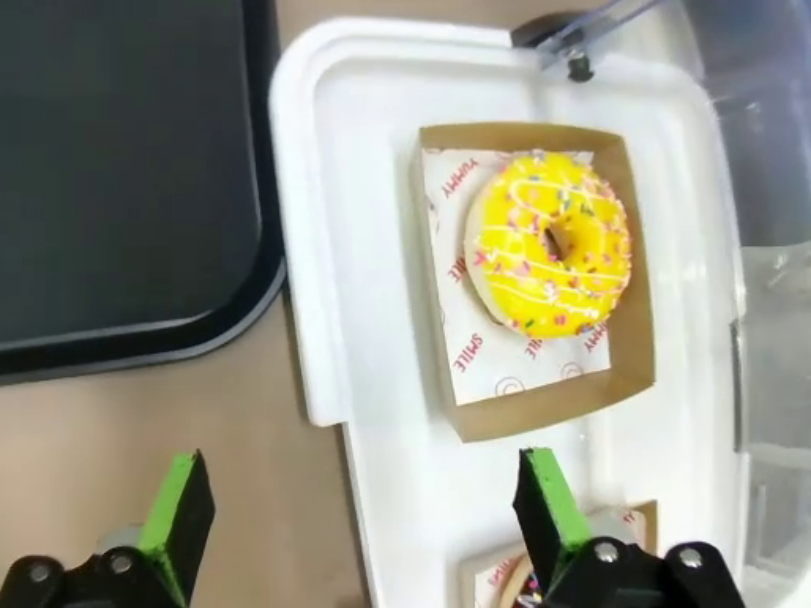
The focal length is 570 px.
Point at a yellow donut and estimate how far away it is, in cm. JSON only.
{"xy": [548, 239], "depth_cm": 27.0}
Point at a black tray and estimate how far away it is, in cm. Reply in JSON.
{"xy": [89, 215], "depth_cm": 22.2}
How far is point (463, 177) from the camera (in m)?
0.285
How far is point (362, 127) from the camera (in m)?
0.265
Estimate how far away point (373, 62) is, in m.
0.257
